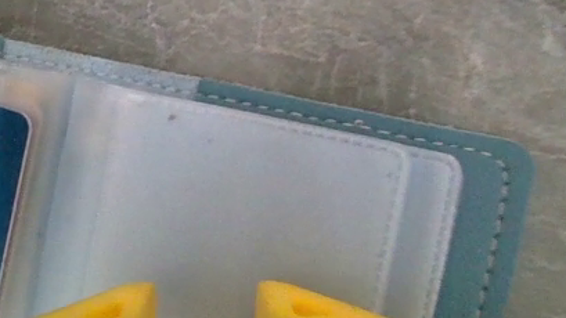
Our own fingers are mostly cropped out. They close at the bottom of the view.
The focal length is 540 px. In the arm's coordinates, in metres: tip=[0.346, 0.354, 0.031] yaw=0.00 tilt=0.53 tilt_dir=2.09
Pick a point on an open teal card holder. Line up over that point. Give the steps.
Open teal card holder: pixel (475, 191)
Going straight down, the gripper lands at: (218, 291)
Gap right in the image ≈ 0.045 m
Gap up in the image ≈ 0.020 m
Image right, in the arm's axes = (cos(yaw), sin(yaw)) = (cos(0.00), sin(0.00)) = (1.000, 0.000)
Image up, in the arm's axes = (-sin(yaw), cos(yaw)) = (0.000, 1.000)
Move = gap right · image right + gap up · image up = 0.045 · (1.000, 0.000) + 0.020 · (0.000, 1.000) = (0.045, 0.020) m
Goal = tip + move = (0.346, 0.354) + (0.045, 0.020) = (0.391, 0.374) m
Length of the move = √(0.045² + 0.020²) = 0.049 m
Lined up before moving (within 0.02 m)? 0.049 ≥ 0.02, so no
